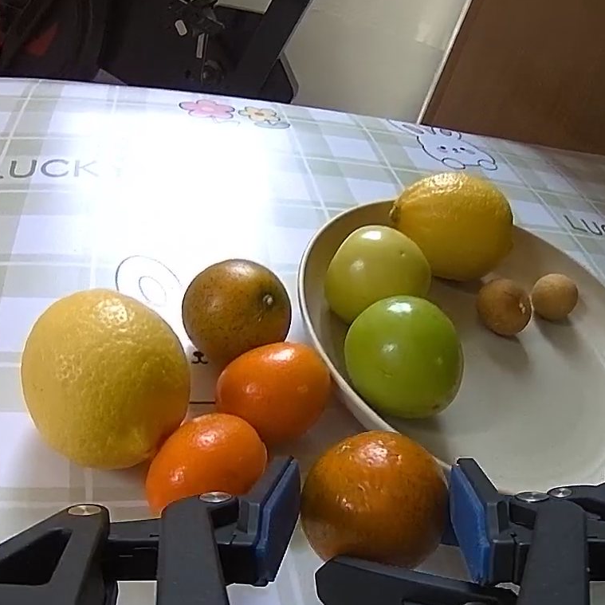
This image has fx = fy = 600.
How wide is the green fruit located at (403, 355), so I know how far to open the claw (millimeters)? 44 millimeters
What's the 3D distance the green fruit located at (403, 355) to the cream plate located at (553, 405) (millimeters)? 99 millimeters
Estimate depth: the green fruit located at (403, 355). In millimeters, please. 215 millimeters
